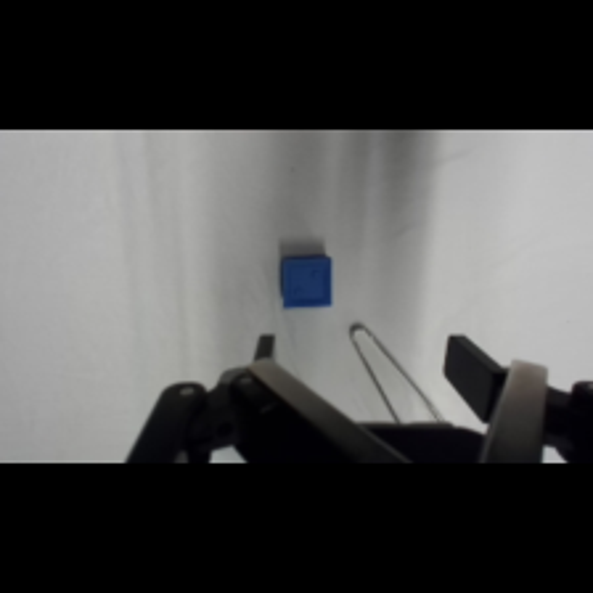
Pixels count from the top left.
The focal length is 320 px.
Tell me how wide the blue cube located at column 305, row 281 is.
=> About 5.5 cm.
